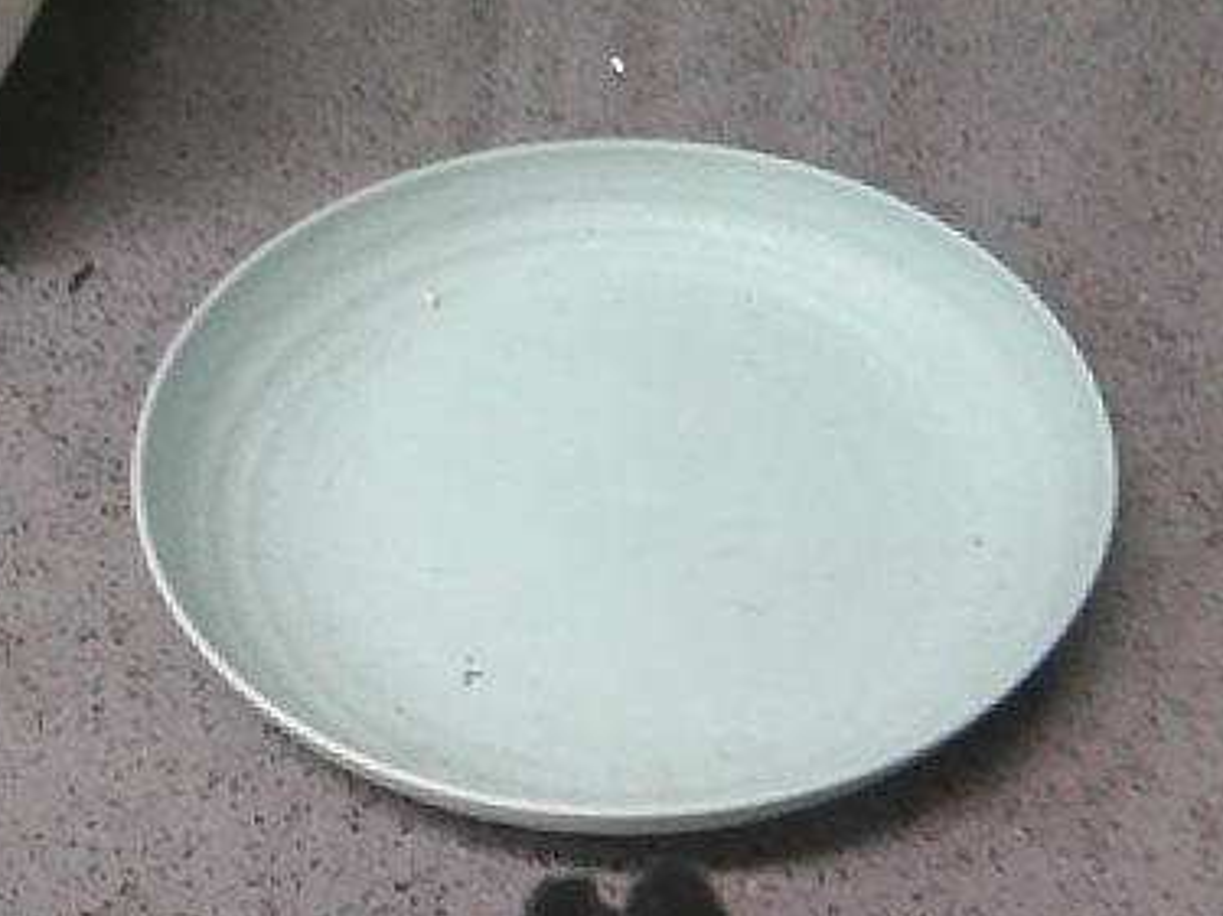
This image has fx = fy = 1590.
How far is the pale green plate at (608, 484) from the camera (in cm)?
31.9
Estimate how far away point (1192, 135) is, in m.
0.457
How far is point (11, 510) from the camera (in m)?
0.351
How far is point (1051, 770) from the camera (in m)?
0.305
